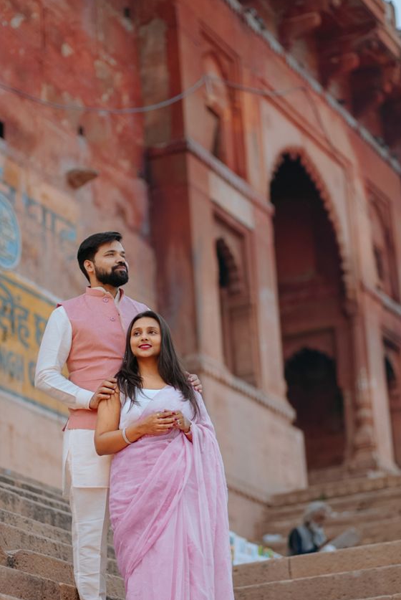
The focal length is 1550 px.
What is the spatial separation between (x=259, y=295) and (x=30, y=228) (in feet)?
11.9

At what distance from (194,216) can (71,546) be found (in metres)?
7.63

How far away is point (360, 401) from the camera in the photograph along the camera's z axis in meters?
16.7

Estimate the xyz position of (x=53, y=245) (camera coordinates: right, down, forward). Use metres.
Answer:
(-1.15, -0.42, 12.08)

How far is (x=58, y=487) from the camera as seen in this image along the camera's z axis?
1049cm

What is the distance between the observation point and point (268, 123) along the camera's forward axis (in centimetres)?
1581

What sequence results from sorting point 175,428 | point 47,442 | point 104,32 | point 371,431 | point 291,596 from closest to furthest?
point 175,428
point 291,596
point 47,442
point 104,32
point 371,431

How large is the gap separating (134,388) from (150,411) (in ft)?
0.37

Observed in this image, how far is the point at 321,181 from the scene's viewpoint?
17.0 meters

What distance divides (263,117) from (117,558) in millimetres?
11212

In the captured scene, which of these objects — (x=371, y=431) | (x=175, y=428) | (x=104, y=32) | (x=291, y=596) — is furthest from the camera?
(x=371, y=431)

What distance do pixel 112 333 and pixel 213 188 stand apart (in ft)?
29.7

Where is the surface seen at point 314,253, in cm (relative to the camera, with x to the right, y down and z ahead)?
(135, -55, 1832)

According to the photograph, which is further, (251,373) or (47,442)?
(251,373)

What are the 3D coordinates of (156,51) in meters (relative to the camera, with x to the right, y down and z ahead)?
(-0.41, -2.29, 14.33)

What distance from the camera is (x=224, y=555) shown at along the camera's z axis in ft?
16.0

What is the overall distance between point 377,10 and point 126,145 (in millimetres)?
4513

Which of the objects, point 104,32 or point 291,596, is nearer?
point 291,596

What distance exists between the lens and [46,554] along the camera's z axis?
5911 millimetres

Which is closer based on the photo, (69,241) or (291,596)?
(291,596)

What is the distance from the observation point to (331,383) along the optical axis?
62.2 feet

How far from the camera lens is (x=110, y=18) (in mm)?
13945

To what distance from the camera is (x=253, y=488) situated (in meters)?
13.5
